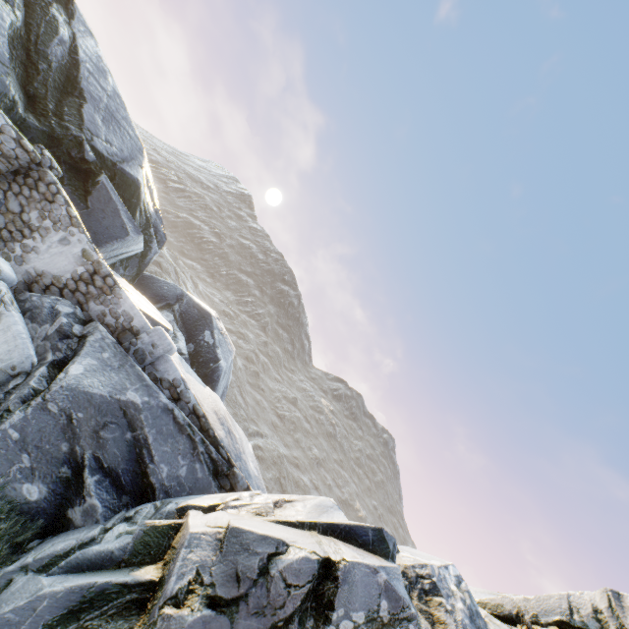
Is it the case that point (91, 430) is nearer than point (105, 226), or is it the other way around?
point (91, 430)

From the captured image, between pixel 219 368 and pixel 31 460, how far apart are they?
38.1 ft

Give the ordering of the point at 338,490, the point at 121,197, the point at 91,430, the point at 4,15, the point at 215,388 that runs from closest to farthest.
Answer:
the point at 91,430
the point at 4,15
the point at 121,197
the point at 215,388
the point at 338,490

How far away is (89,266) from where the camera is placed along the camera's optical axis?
8172 mm

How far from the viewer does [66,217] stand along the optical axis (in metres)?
8.45

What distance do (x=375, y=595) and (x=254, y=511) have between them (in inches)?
87.7

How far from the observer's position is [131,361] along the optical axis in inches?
276

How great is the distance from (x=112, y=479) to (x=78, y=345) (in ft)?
9.57

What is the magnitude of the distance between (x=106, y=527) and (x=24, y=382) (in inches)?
126

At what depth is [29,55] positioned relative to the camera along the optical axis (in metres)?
10.8

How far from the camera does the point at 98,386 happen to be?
5.99 metres

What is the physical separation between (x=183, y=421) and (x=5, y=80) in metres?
10.8

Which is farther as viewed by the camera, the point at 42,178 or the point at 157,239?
the point at 157,239

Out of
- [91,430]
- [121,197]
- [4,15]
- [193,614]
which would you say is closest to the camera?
[193,614]

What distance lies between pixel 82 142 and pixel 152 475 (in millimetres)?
11557

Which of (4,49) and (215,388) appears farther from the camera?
(215,388)

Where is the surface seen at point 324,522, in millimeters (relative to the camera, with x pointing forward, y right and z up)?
(5094, 167, -3367)

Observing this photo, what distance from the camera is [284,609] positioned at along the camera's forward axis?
3543 mm

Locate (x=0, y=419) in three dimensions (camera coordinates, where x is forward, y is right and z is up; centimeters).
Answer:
(511, -511, -170)

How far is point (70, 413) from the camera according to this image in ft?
18.5

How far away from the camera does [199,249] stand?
77875mm

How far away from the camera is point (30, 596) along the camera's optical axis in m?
3.51

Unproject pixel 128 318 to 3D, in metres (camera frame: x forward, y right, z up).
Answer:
(7.94, -4.70, -0.11)
